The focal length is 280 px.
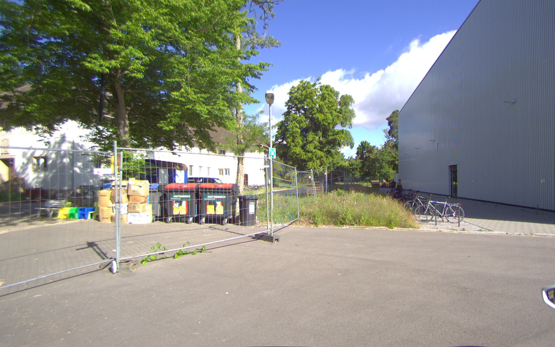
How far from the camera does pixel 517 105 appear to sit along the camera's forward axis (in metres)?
16.2

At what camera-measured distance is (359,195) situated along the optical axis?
12.5 m

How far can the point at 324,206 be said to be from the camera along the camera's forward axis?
35.3 feet

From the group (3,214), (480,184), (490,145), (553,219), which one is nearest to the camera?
(553,219)

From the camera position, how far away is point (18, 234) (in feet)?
26.1

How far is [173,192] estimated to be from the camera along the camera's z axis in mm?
10436

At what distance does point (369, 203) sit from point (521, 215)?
22.4 ft

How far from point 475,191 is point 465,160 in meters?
3.02

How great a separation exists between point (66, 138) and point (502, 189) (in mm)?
32722

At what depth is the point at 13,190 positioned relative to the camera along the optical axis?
2157cm

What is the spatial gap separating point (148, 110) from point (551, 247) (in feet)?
53.4

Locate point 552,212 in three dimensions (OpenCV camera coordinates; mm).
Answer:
(12265, 1577, 12775)

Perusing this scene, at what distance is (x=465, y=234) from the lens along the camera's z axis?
313 inches

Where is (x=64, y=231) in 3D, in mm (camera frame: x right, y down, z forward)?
(-6202, 1544, 8209)

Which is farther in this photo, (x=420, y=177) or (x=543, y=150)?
(x=420, y=177)

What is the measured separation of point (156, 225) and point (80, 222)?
2907 mm

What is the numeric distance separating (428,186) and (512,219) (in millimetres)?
24836

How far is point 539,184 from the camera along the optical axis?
14452 millimetres

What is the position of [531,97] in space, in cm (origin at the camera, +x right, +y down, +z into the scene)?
(1330, -396, 1503)

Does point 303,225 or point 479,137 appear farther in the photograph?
point 479,137

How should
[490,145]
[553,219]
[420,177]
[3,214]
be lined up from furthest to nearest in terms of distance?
[420,177] → [490,145] → [3,214] → [553,219]

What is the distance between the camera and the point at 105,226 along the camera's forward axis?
9.04 m

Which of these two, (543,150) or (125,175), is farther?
(543,150)
